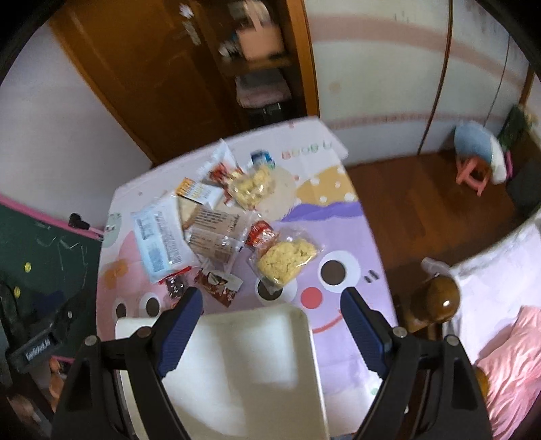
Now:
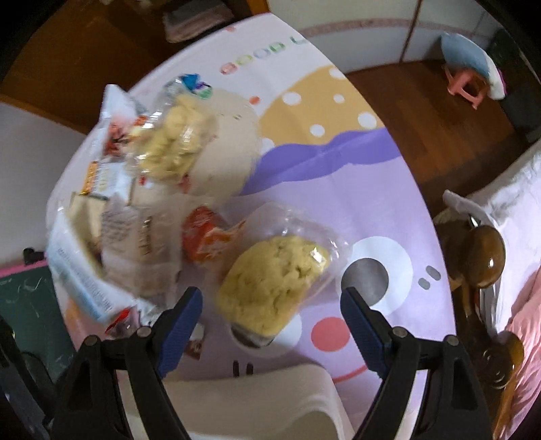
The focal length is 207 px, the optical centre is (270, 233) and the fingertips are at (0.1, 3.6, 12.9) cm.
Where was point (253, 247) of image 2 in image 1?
[282, 242]
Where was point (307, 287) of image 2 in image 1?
[303, 261]
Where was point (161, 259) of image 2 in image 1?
[236, 237]
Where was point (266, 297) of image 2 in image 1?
[284, 261]
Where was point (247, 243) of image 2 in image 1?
[279, 240]
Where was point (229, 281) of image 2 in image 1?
[268, 252]
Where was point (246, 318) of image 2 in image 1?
[272, 270]
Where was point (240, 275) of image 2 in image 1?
[274, 250]
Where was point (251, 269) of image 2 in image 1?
[280, 248]
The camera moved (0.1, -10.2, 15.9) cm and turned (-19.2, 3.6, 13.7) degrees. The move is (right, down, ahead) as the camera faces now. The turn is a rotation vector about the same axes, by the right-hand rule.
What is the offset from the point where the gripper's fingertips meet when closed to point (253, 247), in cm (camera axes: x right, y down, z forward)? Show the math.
In image 1: (282, 242)
Lens distortion: small
Corrected for the turn = (282, 242) rotated by (19.2, -3.6, -13.7) degrees = (263, 170)
Disparity in y = 170 - 247 = -77 px
Pixels from centre = 170 - 233 = -63 px
Depth = (focal length × move down - pixels from centre × move ahead) / disparity = (207 × (-10.2) - (-63) × 15.9) / (-77) = (-2111.4 - (-1001.7)) / (-77) = -1109.7 / (-77) = 14.4 cm
Right of the camera = (x - centre x) × depth / focal length = (253 - 270) × 14.4 / 207 = -1.2 cm
Down from the camera = (y - centre y) × depth / focal length = (247 - 233) × 14.4 / 207 = 1.0 cm
Offset = (right, down, depth) - fingertips = (-1.2, 1.0, 14.4) - (0.1, 3.6, 12.9) = (-1.3, -2.6, 1.5) cm
Between the fingers? no
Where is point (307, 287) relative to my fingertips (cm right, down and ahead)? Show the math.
In image 1: (303, 261)
Lens distortion: small
Corrected for the turn = (303, 261) rotated by (19.2, -3.6, -13.7) degrees = (288, 184)
Disparity in y = 184 - 287 = -103 px
Pixels from centre = 184 - 233 = -49 px
Depth = (focal length × move down - pixels from centre × move ahead) / disparity = (207 × (-10.2) - (-49) × 15.9) / (-103) = (-2111.4 - (-779.1)) / (-103) = -1332.3 / (-103) = 12.9 cm
Right of the camera ≈ 2.4 cm
Down from the camera ≈ 3.5 cm
Offset = (right, down, depth) - fingertips = (2.4, 3.5, 12.9) - (0.1, 3.6, 12.9) = (2.3, -0.1, 0.0) cm
Between the fingers? maybe
